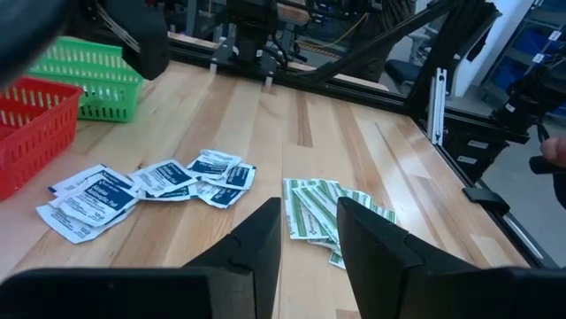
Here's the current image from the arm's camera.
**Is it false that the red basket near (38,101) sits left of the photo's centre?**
no

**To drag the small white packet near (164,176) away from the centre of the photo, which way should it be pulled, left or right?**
left

